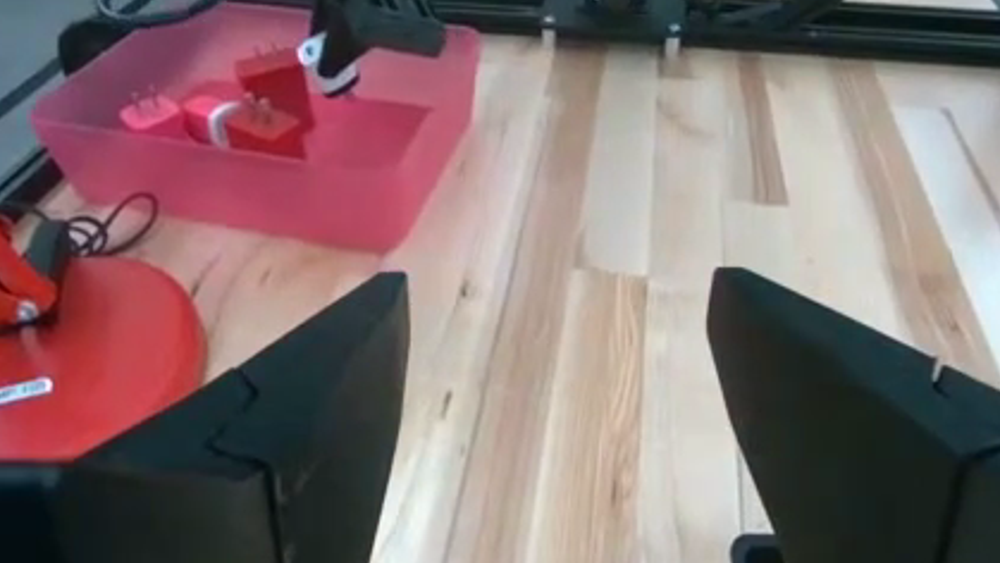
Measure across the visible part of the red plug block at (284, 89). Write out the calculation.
Actual span ≈ 4.0 cm
Edges: (249, 95), (306, 86)
Span in pixels = √((306 − 249)² + (95 − 86)²) = 58 px
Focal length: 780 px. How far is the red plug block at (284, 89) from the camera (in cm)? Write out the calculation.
Distance from the camera = focal length × actual span ÷ span in pixels = 780 × 4.0 ÷ 58 = 53.8 cm
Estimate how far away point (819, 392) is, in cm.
7.7
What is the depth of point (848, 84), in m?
0.639
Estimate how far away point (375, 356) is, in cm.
8.3
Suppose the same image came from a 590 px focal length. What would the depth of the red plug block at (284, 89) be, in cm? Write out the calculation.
Distance from the camera = focal length × actual span ÷ span in pixels = 590 × 4.0 ÷ 58 = 40.7 cm
